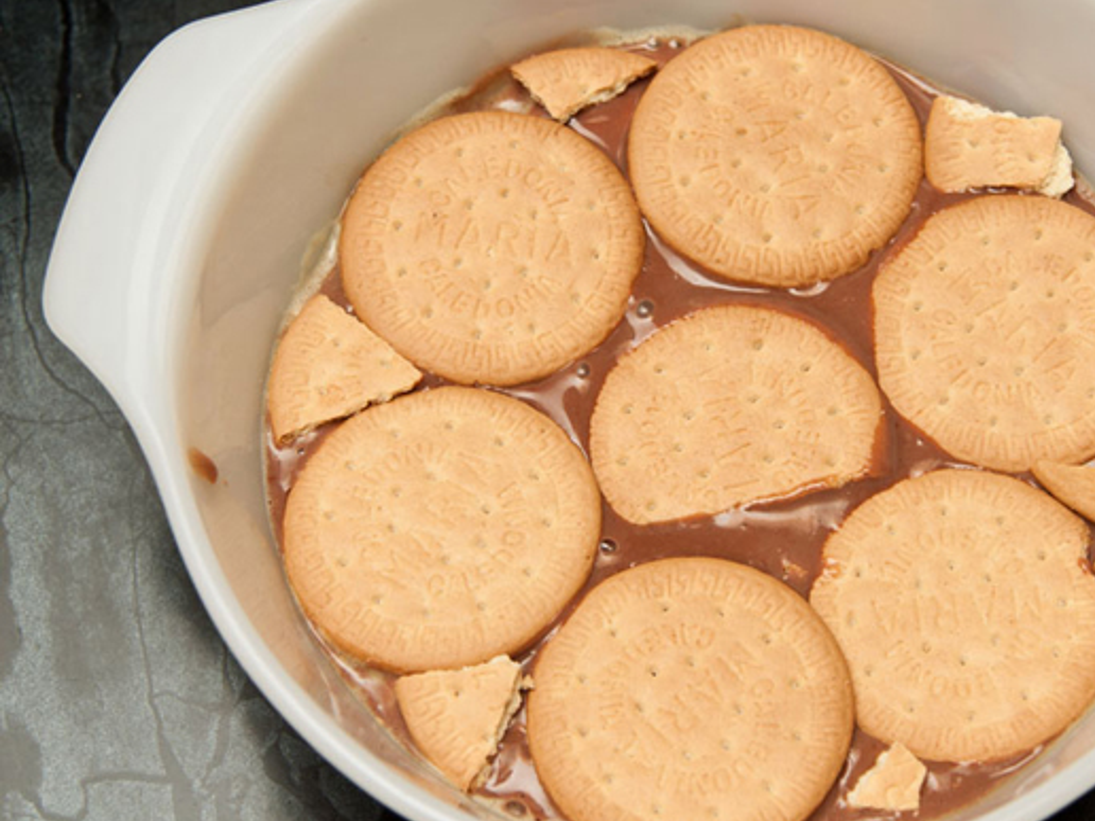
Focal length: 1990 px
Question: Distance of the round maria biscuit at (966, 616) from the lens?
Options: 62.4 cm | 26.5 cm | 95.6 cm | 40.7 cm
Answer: 40.7 cm

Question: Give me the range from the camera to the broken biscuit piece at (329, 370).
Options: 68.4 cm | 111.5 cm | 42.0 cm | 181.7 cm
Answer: 42.0 cm

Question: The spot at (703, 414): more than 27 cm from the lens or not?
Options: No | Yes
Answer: Yes

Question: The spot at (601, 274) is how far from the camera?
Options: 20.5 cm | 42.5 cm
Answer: 42.5 cm

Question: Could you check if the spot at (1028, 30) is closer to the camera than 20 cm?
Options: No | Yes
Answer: No

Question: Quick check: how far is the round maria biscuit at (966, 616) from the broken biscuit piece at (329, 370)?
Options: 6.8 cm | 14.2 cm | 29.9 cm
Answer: 14.2 cm

